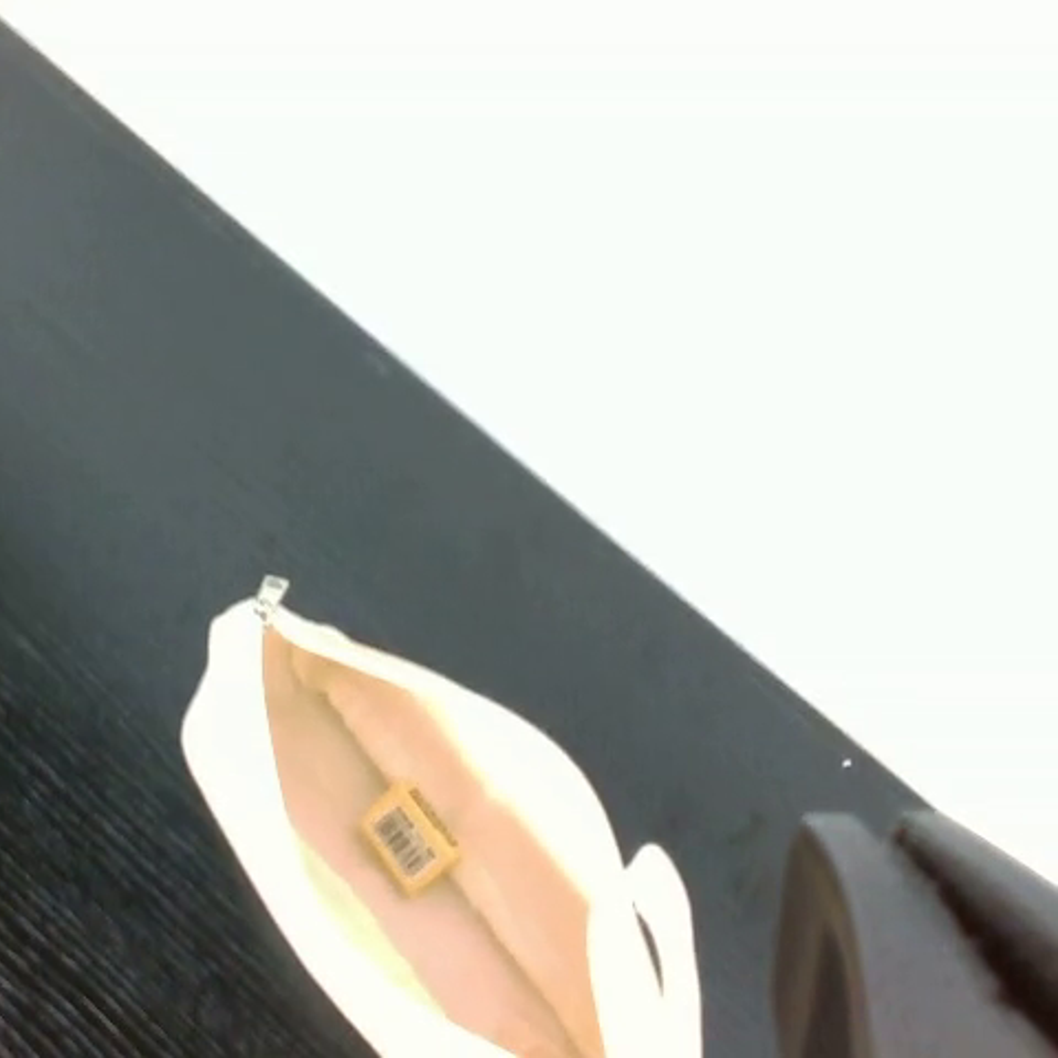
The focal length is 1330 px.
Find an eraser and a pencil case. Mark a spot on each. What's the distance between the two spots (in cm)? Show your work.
Eraser: at (413, 838), depth ~ 45.3 cm
Pencil case: at (225, 752), depth ~ 47.5 cm
Gap in the image plane ~ 7.0 cm
Depth gap = 47.5 - 45.3 = 2.2 cm
Straight-line distance = sqrt(gap in the image plane**2 + depth gap**2) = sqrt(7.0**2 + 2.2**2) = 7.3 cm
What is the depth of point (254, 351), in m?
0.548
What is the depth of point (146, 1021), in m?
0.440
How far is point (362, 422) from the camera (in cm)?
53.9
